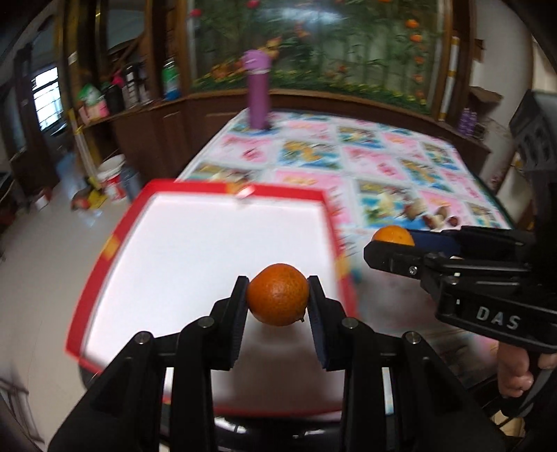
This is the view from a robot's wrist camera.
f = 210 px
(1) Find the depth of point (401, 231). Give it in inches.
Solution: about 5.1 in
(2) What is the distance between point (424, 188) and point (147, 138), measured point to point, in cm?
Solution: about 157.0 cm
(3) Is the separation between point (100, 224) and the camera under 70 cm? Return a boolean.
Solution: false
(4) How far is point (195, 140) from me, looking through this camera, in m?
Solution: about 1.388 m
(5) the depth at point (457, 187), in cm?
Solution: about 38.8 cm
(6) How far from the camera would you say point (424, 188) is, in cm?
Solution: about 36.3 cm
